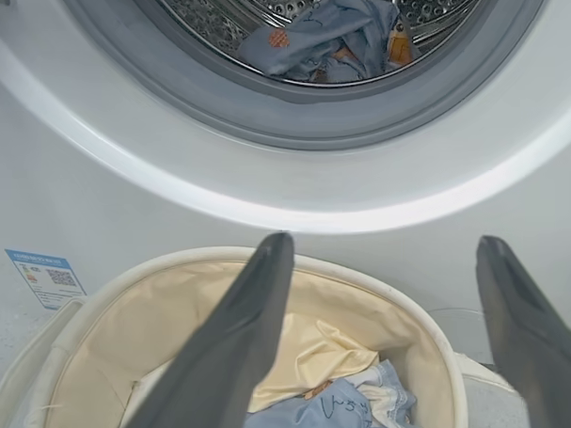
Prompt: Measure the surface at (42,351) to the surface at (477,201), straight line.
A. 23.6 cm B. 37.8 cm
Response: B. 37.8 cm

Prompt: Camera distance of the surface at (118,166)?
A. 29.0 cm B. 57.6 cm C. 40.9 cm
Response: C. 40.9 cm

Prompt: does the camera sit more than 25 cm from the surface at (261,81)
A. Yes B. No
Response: A. Yes

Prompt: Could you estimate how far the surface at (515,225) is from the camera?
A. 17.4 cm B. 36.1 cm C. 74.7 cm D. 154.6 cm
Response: B. 36.1 cm

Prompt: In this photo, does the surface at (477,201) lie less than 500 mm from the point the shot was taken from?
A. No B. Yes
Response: B. Yes

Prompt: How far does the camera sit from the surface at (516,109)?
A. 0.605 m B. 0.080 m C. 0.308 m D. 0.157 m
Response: C. 0.308 m

